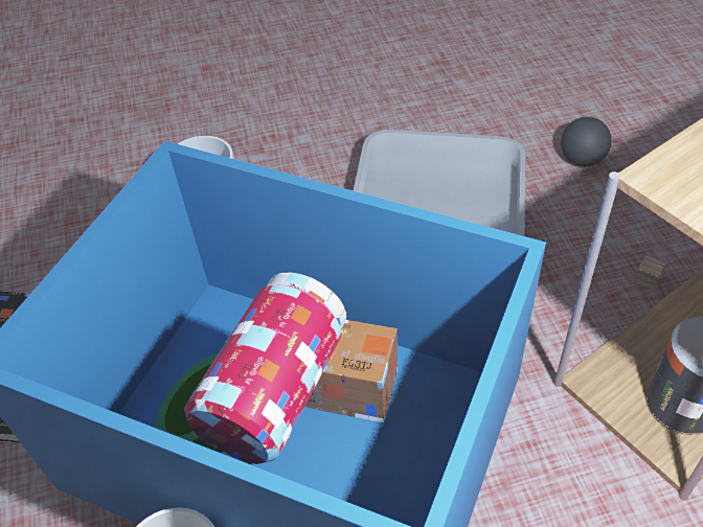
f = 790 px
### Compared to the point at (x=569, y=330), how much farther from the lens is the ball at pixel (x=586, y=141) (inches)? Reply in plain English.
9.9 inches.

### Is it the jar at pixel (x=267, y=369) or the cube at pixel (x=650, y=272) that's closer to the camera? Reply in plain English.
It looks like the jar is nearer.

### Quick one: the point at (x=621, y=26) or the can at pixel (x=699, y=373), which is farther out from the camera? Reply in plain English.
The point at (x=621, y=26), by depth.

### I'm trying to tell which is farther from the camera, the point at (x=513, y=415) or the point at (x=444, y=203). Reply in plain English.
It's the point at (x=444, y=203).

